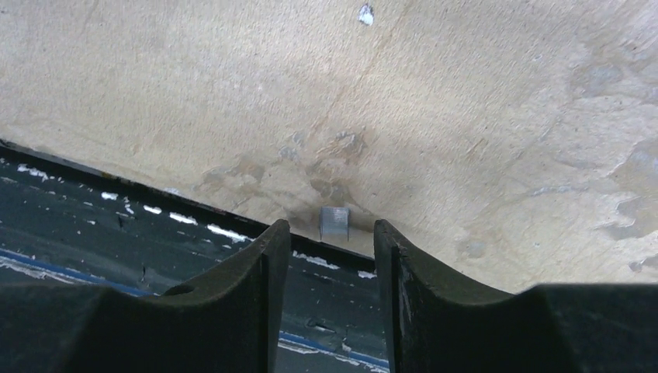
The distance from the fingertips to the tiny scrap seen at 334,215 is 6 millimeters.
